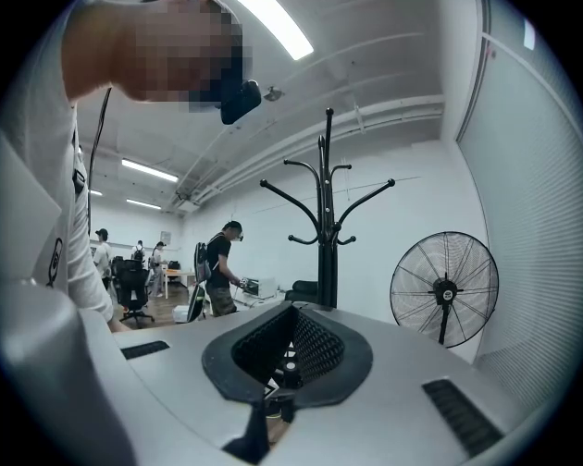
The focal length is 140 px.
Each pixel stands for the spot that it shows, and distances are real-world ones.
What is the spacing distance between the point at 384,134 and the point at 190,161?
407.4cm

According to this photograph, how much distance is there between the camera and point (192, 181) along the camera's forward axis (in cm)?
322.6

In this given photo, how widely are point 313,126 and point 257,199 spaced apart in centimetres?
164.0

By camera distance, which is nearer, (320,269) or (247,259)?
(320,269)

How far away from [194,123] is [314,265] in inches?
129.14

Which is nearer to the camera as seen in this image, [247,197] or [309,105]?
[309,105]

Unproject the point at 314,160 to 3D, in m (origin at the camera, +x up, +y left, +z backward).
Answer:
(1.148, -0.357, -2.033)

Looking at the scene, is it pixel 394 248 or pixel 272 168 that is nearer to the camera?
pixel 394 248

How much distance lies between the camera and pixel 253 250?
2418 mm

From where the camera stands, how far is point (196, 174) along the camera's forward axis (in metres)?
3.169

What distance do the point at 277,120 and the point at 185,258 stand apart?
17.606 ft

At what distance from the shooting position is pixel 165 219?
4.462 m

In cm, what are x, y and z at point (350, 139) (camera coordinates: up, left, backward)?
(139.6, -87.2, -174.2)

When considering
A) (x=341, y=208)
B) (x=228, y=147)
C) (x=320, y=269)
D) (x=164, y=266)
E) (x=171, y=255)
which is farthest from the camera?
(x=171, y=255)

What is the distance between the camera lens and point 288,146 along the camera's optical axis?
1688 mm

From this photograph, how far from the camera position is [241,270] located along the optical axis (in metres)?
2.517

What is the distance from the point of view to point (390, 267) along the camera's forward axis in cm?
125.5

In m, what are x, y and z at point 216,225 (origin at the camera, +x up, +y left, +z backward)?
(0.202, 1.968, -3.379)

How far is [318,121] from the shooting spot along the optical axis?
181.3cm

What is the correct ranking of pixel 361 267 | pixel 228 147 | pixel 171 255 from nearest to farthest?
pixel 361 267 → pixel 228 147 → pixel 171 255

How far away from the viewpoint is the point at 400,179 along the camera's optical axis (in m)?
1.311

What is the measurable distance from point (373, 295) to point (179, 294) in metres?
4.945

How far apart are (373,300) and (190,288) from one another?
389.9 cm
